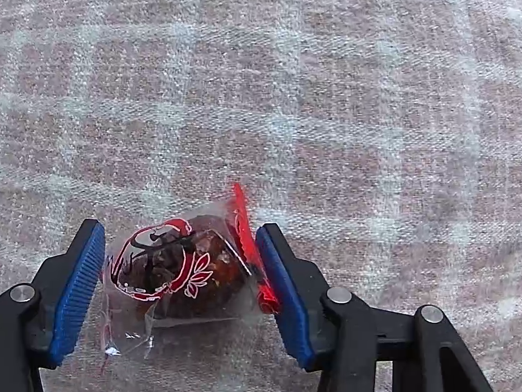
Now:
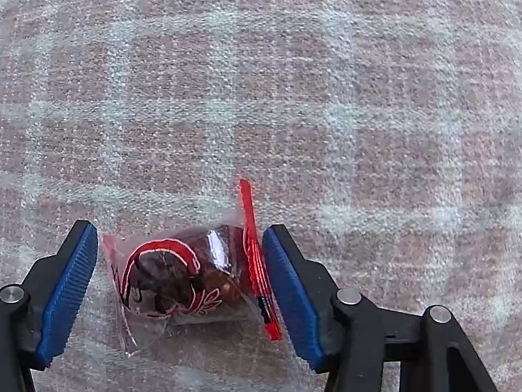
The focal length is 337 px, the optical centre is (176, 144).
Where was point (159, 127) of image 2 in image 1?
[112, 124]
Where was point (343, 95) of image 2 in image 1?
[286, 107]
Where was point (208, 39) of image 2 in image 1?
[166, 47]
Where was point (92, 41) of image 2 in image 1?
[61, 41]
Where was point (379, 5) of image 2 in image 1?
[331, 26]
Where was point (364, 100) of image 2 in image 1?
[306, 113]
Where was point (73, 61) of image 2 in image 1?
[42, 58]
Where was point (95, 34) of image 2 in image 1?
[65, 35]
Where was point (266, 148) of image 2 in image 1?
[209, 150]
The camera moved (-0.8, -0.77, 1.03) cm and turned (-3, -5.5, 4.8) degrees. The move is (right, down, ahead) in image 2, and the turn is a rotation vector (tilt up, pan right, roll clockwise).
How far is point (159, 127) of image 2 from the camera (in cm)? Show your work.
Match in image 1: (112, 124)
Lens distortion: small
Corrected for the turn = (112, 124) rotated by (3, 5.5, -4.8) degrees = (143, 111)
Parallax in x = 143 - 159 = -16 px
Pixels from centre = 143 - 176 = -33 px
Depth = (focal length * move right - pixels from centre * move ahead) / parallax = (337 * (-0.8) - (-33) * 1.03) / (-16) = (-269.6 - (-33.99)) / (-16) = -235.61 / (-16) = 14.7 cm
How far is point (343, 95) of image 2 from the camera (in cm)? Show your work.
Match in image 1: (286, 107)
Lens distortion: too large to triangulate
Depth ~ 11.7 cm
